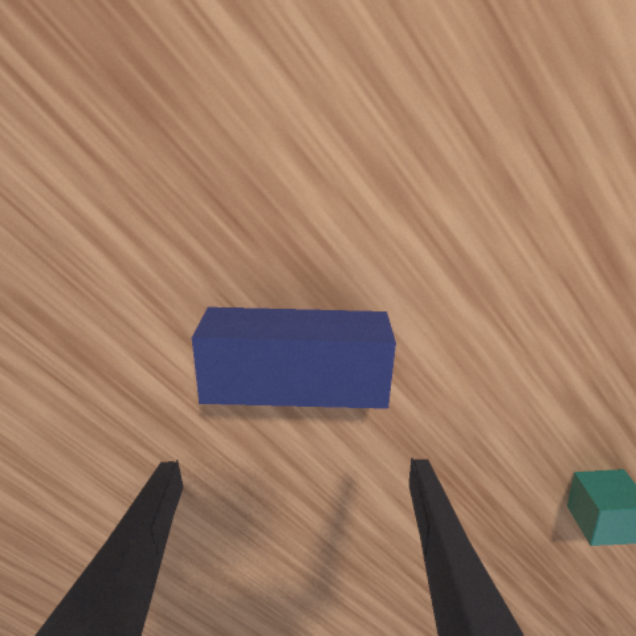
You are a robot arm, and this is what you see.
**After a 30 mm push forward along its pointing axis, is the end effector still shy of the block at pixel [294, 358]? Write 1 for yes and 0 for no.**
1

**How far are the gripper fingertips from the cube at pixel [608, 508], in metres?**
0.164 m

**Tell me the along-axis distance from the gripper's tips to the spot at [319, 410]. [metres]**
0.068 m

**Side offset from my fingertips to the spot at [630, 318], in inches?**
5.5 in right

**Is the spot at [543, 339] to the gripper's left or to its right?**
right

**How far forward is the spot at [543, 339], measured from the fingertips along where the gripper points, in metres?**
0.068 m

